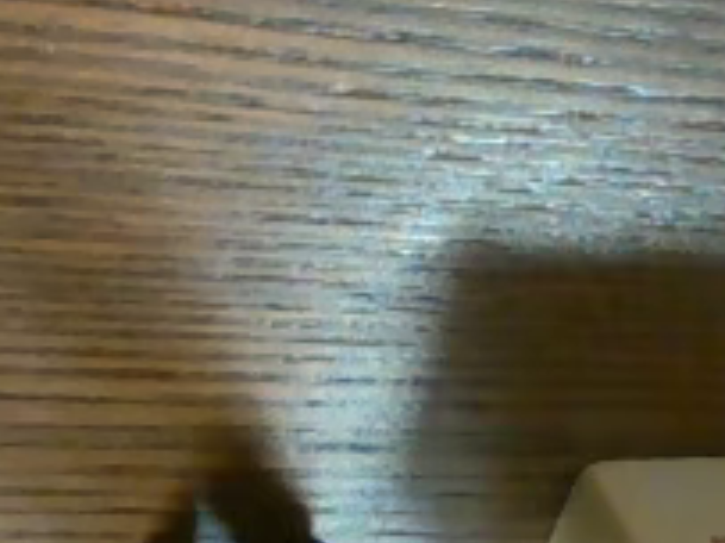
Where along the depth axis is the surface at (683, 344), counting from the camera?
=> 9.5 centimeters
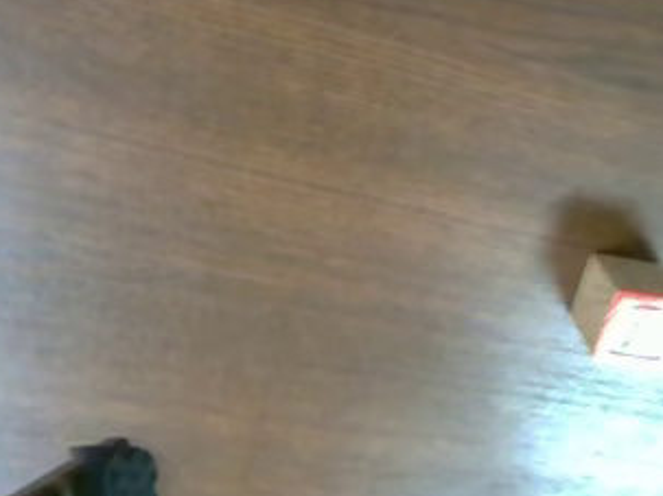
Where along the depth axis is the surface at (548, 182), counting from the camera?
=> 24.6 centimeters
